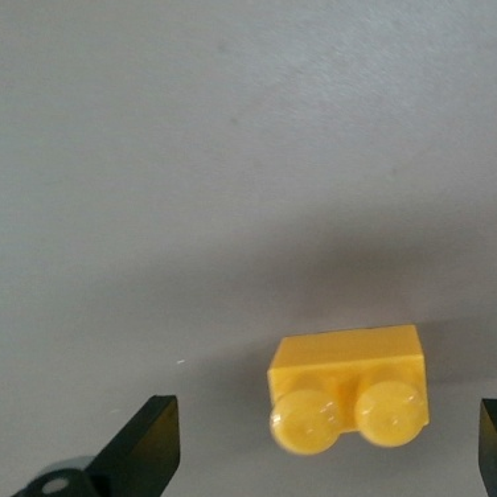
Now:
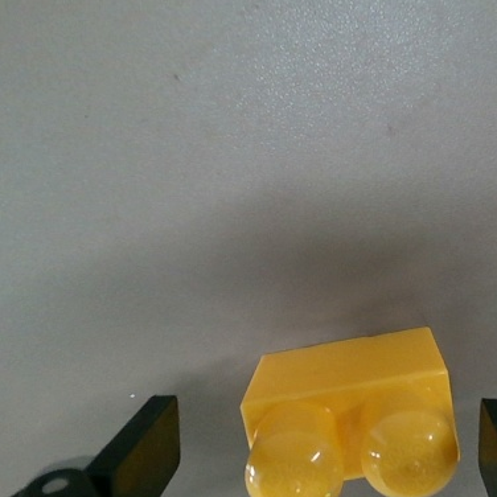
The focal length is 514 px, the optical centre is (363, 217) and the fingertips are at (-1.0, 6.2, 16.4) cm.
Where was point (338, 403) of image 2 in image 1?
[340, 374]
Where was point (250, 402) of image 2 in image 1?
[274, 370]
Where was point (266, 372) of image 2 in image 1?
[286, 349]
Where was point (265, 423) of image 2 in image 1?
[285, 385]
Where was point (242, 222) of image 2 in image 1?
[275, 235]
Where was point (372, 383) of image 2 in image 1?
[366, 362]
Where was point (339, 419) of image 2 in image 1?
[340, 385]
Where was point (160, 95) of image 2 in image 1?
[220, 134]
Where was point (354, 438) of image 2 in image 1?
[352, 400]
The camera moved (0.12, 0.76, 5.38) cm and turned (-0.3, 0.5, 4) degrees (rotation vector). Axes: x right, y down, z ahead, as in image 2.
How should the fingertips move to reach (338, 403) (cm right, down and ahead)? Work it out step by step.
Match in image 1: (340, 374)
Lens distortion: small
With the camera's turn undone = (340, 374) rotated by (0.3, -0.5, -4) degrees = (346, 372)
Disparity in y = 372 − 403 = -31 px
Pixels from centre = 372 − 217 = 155 px
Depth = (focal length × move down − pixels from centre × move ahead) ÷ disparity = (514 × 0.76 − 155 × 5.38) ÷ (-31) = (390.64 − 833.9) ÷ (-31) = -443.26 ÷ (-31) = 14.3 cm
Right of the camera = (x − centre x) × depth ÷ focal length = (338 − 363) × 14.3 ÷ 514 = -0.7 cm
Down from the camera = (y − centre y) × depth ÷ focal length = (403 − 217) × 14.3 ÷ 514 = 5.2 cm
Offset = (right, down, depth) − fingertips = (-0.7, 5.2, 14.3) − (-1.0, 6.2, 16.4) = (0.3, -1.0, -2.1) cm
Between the fingers? maybe
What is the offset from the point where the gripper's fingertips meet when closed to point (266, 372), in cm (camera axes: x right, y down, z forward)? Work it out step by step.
Match in image 1: (286, 349)
Lens distortion: small
With the camera's turn undone = (286, 349) rotated by (0.3, -0.5, -4) degrees = (291, 352)
Disparity in x = 291 − 266 = 25 px
Pixels from centre = 291 − 363 = -72 px
Depth = (focal length × move right − pixels from centre × move ahead) ÷ disparity = (514 × 0.12 − (-72) × 5.38) ÷ 25 = (61.68 − (-387.36)) ÷ 25 = 449.04 ÷ 25 = 18.0 cm
Right of the camera = (x − centre x) × depth ÷ focal length = (266 − 363) × 18.0 ÷ 514 = -3.4 cm
Down from the camera = (y − centre y) × depth ÷ focal length = (372 − 217) × 18.0 ÷ 514 = 5.4 cm
Offset = (right, down, depth) − fingertips = (-3.4, 5.4, 18.0) − (-1.0, 6.2, 16.4) = (-2.4, -0.8, 1.6) cm
Between the fingers? no
